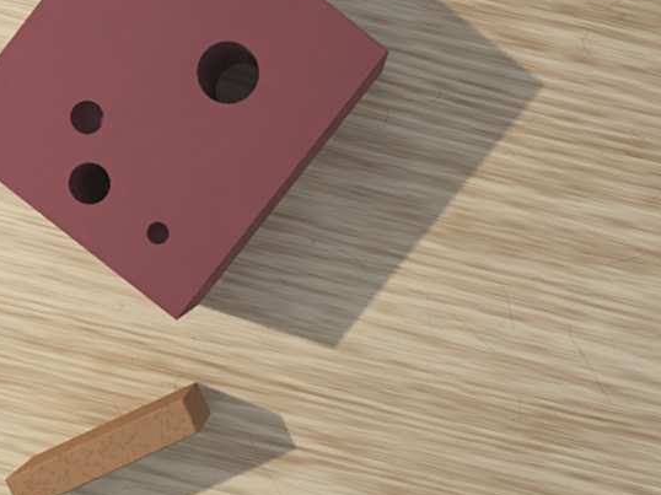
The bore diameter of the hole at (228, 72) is 1.0in.
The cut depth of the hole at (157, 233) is 0.3in.
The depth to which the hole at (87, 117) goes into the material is 0.4in.
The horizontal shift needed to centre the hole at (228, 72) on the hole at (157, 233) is 2.7in.
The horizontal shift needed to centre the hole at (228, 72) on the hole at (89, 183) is 2.7in.
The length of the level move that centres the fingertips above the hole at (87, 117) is 4.9in.
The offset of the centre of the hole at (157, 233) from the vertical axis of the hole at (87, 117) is 2.1in.
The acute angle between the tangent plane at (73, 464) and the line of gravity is 90 deg.
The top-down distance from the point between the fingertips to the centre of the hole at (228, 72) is 4.2in.
